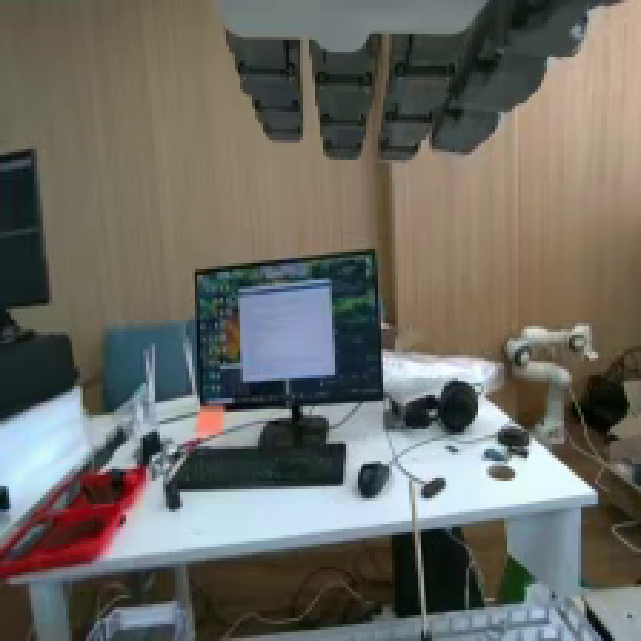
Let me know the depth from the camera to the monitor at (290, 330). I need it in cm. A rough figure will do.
116
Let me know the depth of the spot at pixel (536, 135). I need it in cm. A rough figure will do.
259
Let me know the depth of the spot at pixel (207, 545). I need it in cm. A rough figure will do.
79
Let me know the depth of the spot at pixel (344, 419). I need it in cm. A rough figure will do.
126
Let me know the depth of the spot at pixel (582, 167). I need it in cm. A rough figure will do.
263
